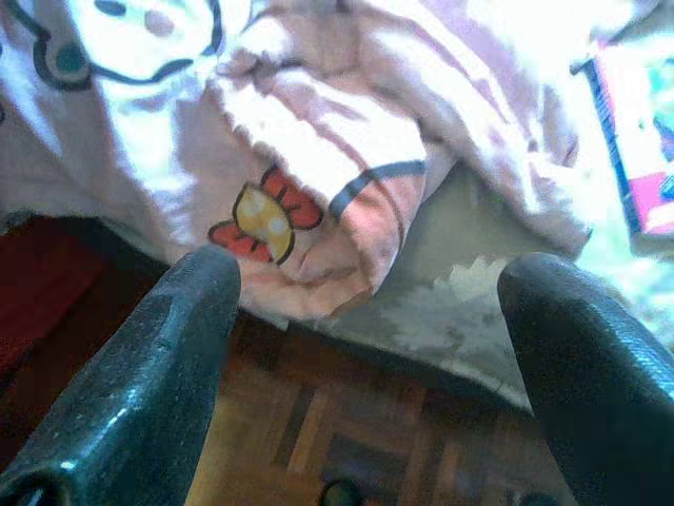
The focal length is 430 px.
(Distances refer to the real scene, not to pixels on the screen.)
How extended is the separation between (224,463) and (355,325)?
0.355 metres

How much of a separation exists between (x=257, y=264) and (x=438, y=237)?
0.153 metres

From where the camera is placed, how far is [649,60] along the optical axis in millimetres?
420

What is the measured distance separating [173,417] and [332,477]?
658 mm

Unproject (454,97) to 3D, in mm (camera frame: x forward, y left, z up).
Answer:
(301, -84, 112)

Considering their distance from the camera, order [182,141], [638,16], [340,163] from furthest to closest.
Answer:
[638,16] → [182,141] → [340,163]

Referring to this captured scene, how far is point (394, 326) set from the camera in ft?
1.413

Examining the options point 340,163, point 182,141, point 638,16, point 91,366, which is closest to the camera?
point 91,366

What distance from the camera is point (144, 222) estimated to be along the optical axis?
0.356 metres

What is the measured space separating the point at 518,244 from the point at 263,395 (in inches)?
19.14

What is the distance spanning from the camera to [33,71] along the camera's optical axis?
342 millimetres

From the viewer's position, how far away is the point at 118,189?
343 mm

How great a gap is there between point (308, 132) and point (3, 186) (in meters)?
0.288

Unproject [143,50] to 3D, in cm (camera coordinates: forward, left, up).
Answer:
(34.3, 15.8, 16.7)

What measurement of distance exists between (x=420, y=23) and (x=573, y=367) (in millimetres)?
296

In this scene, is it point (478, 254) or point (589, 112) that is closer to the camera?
point (478, 254)

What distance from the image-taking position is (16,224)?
43.4 centimetres

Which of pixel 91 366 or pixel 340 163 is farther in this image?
pixel 340 163

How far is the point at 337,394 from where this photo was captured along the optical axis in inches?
27.03

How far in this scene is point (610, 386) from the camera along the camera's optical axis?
6.3 centimetres

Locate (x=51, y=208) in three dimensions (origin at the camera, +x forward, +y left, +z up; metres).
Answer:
(0.387, 0.264, 0.043)

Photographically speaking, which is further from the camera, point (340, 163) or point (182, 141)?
point (182, 141)

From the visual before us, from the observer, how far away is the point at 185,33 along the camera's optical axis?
358 mm
